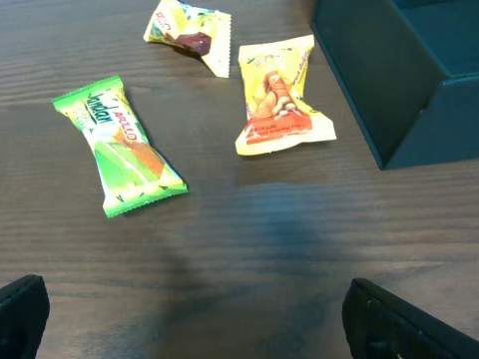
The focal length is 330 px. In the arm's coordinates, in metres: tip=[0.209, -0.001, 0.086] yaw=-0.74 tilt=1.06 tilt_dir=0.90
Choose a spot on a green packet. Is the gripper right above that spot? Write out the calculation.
Green packet: pixel (141, 179)
Spot straight below the gripper: (211, 344)
Gap right in the picture: about -0.042 m
Gap up in the picture: about 0.094 m
Picture right, in the arm's axes = (cos(yaw), sin(yaw)) = (cos(-0.74), sin(-0.74)) = (0.738, -0.674)
Picture up, in the arm's axes = (-sin(yaw), cos(yaw)) = (0.674, 0.738)
Move = gap right * picture right + gap up * picture up = -0.042 * (0.738, -0.674) + 0.094 * (0.674, 0.738) = (0.032, 0.098) m
Target = tip + move = (0.209, -0.001) + (0.032, 0.098) = (0.241, 0.097) m
Distance to move = sqrt(0.032^2 + 0.098^2) = 0.103 m
Lined up (within 0.02 m)? 0.103 >= 0.02, so no
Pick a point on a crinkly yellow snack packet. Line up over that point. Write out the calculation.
Crinkly yellow snack packet: pixel (192, 28)
Spot straight below the gripper: (211, 344)
Gap right in the picture: about -0.009 m
Gap up in the picture: about 0.250 m
Picture right, in the arm's axes = (cos(yaw), sin(yaw)) = (cos(-0.74), sin(-0.74)) = (0.738, -0.674)
Picture up, in the arm's axes = (-sin(yaw), cos(yaw)) = (0.674, 0.738)
Move = gap right * picture right + gap up * picture up = -0.009 * (0.738, -0.674) + 0.250 * (0.674, 0.738) = (0.162, 0.191) m
Target = tip + move = (0.209, -0.001) + (0.162, 0.191) = (0.371, 0.190) m
Distance to move = sqrt(0.162^2 + 0.191^2) = 0.250 m
Lined up before moving (within 0.02 m)? 0.250 >= 0.02, so no
